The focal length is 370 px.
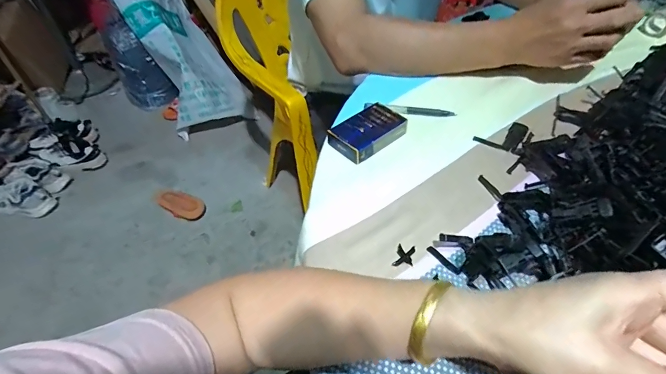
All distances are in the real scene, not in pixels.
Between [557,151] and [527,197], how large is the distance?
8.4 centimetres

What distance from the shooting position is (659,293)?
186mm

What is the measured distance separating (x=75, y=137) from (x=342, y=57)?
172.5 centimetres

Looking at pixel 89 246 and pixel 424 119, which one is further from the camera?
pixel 89 246

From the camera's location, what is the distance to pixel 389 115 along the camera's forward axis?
1.594 ft

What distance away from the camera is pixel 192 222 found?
1.472 metres

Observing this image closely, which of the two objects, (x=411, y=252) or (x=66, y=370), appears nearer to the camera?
(x=66, y=370)

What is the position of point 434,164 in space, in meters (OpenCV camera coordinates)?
(0.124, -0.027, 0.457)

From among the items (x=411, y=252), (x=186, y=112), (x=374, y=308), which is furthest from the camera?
(x=186, y=112)

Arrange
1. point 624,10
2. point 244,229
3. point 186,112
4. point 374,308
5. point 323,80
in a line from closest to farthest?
point 374,308 < point 624,10 < point 323,80 < point 244,229 < point 186,112

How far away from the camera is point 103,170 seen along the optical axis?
1.742 m

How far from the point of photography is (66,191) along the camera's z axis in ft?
5.383

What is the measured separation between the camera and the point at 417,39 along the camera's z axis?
1.870 ft

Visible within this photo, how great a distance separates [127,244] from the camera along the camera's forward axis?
59.74 inches

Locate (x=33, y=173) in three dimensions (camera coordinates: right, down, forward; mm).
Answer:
(-1294, -58, 1617)

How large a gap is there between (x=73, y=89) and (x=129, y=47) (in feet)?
1.723

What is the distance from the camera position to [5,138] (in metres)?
1.720

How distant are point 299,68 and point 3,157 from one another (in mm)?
1640

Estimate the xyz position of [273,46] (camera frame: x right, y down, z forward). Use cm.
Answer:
(-20.4, -47.8, 127.2)

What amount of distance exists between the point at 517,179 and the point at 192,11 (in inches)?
98.17

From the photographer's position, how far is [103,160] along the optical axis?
1723 mm

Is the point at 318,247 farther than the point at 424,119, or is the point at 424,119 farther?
the point at 424,119

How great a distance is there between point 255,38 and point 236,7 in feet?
0.386
